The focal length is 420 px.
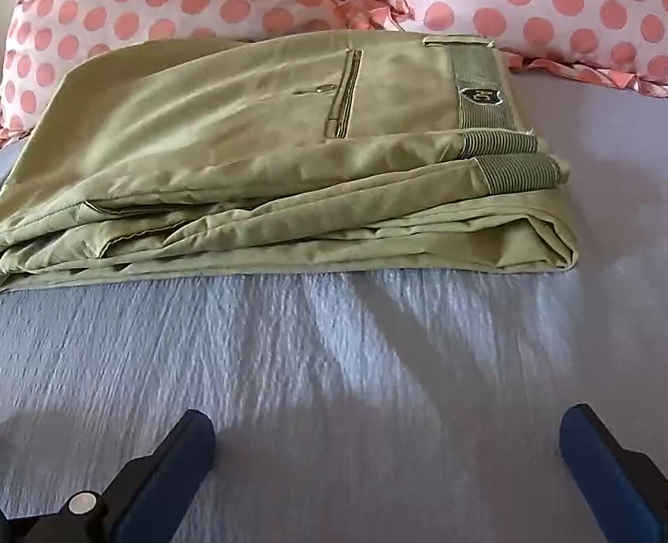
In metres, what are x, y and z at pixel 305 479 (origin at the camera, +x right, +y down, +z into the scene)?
(-0.010, 0.062, 0.114)

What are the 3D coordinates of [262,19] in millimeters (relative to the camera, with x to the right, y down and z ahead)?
(-72, -232, 328)

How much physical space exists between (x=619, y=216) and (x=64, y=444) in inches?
10.36

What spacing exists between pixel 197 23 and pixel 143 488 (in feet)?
1.272

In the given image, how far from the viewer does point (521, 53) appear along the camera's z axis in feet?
0.968

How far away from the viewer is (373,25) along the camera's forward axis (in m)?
0.348

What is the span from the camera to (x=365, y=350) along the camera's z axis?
136 mm

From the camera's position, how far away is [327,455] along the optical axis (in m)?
0.118

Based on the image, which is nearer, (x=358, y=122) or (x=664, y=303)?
(x=664, y=303)

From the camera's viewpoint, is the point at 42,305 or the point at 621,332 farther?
the point at 42,305

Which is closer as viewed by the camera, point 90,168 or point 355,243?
point 355,243

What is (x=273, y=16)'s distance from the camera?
328 mm

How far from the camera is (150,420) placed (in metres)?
0.135

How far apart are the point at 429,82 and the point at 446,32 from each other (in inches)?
5.87

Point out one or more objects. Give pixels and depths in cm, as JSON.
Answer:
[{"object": "pants", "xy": [282, 180], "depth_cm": 15.6}]

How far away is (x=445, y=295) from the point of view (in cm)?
14.4

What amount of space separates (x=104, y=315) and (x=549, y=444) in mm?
183

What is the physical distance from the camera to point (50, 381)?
0.152 m
